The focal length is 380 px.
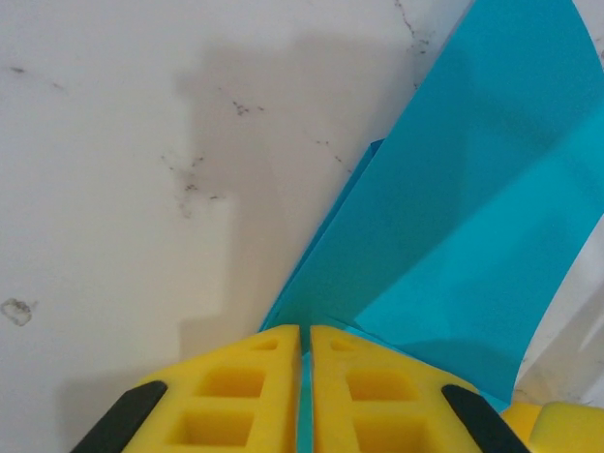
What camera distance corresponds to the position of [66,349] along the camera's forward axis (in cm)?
7.2

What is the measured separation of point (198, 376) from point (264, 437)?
0.021 meters

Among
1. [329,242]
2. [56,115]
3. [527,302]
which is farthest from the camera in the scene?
[527,302]

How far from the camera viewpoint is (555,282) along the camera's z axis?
0.134 m

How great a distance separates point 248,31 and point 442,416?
77 millimetres

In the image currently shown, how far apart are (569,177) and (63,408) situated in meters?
0.154

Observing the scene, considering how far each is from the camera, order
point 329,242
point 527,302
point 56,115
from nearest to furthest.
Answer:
point 56,115 → point 329,242 → point 527,302

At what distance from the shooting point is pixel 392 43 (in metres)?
0.091

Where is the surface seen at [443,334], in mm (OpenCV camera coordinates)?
(44, 33, 116)

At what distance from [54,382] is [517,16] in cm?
14.3

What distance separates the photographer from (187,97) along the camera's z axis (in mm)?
74

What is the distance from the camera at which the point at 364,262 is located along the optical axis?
3.83 inches

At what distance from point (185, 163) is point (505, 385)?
0.130 metres

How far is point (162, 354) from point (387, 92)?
0.080m

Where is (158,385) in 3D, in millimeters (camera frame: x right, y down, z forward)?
(-24, 26, 62)

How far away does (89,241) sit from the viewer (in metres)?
0.070

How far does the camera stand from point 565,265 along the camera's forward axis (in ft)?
0.440

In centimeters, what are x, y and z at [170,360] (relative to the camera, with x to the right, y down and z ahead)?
(-2.8, 2.9, 8.1)

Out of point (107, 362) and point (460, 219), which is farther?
point (460, 219)

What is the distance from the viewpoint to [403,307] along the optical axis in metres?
0.106

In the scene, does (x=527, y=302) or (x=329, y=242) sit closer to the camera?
(x=329, y=242)

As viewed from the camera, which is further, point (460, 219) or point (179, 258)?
point (460, 219)

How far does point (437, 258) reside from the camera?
109 mm
